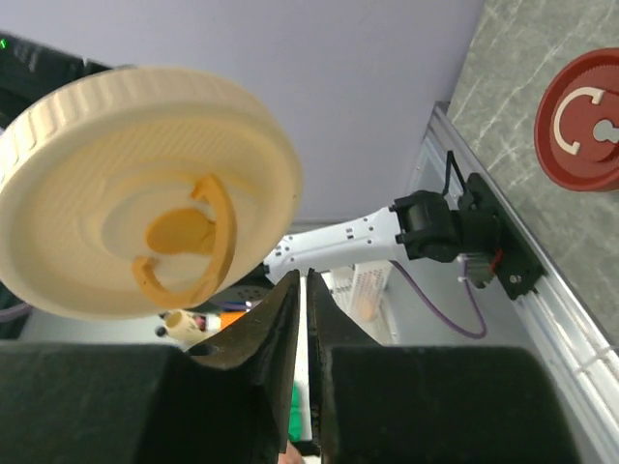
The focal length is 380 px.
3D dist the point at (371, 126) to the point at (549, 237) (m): 0.40
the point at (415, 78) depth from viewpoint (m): 0.68
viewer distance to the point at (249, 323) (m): 0.09
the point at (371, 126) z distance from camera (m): 0.74
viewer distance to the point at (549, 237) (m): 0.44
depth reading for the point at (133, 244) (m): 0.15
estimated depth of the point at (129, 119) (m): 0.11
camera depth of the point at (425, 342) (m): 0.80
